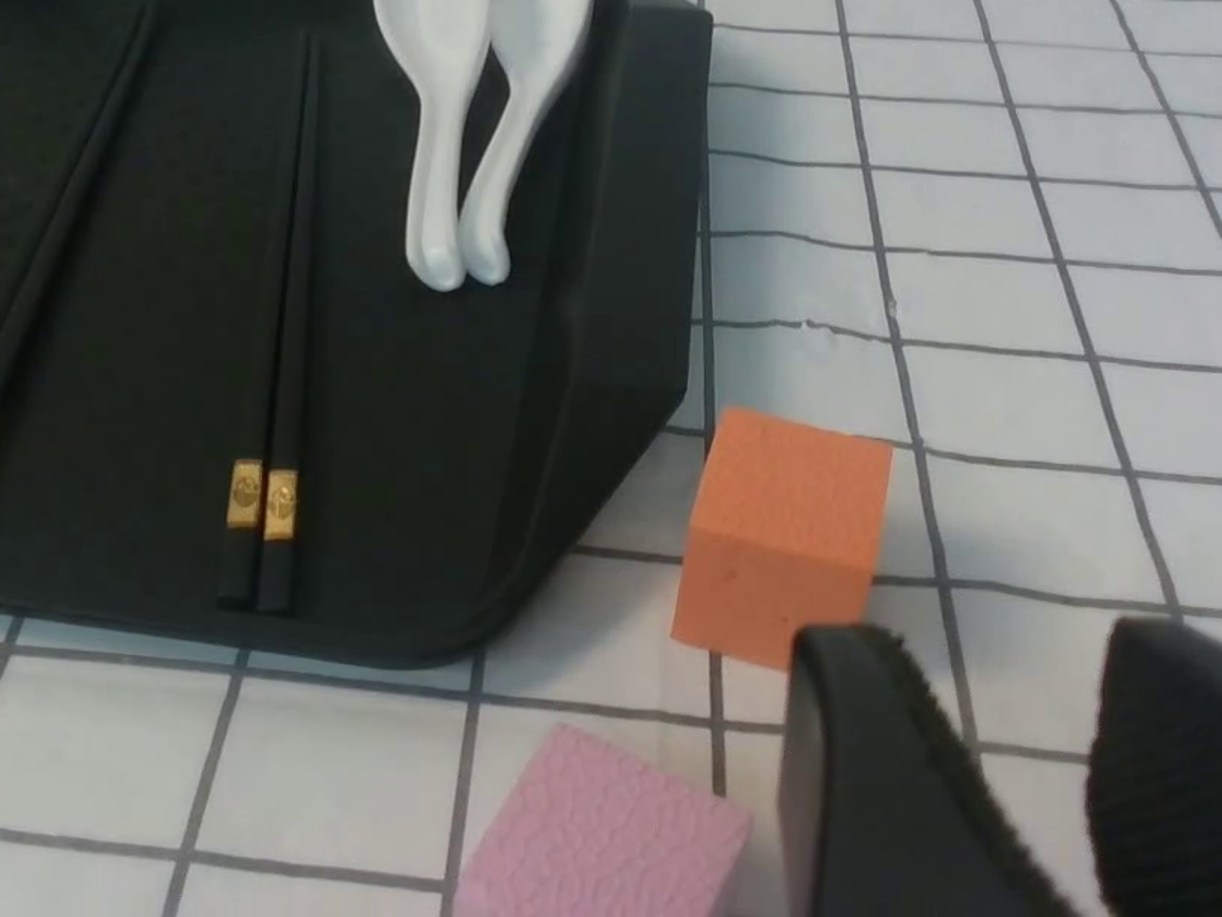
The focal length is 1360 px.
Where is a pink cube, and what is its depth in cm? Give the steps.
Position in the image: (599, 827)
Opposite edges: (491, 822), (750, 822)
Span in pixels = 750 - 491 = 259 px
Physical span ≈ 4.0 cm
Depth = focal length * physical span / span in pixels = 1360 * 4.0 / 259 = 21.0 cm
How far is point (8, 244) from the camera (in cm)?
36.9
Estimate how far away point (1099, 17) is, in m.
0.460
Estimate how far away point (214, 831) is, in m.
0.247
